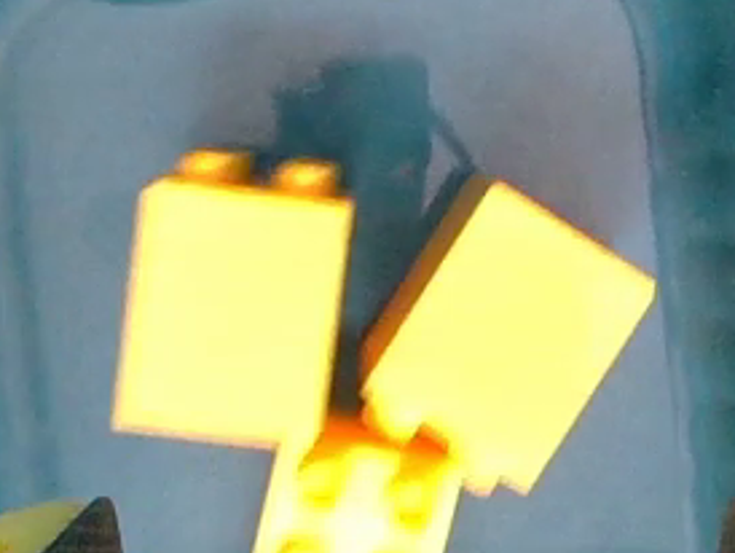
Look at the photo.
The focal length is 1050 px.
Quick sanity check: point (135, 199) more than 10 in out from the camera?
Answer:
no
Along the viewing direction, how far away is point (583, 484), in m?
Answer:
0.205 m
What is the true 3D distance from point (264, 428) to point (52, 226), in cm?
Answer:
6.0 cm
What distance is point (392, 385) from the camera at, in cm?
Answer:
17.2 cm
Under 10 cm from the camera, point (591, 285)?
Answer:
no
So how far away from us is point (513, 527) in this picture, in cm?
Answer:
20.7 cm
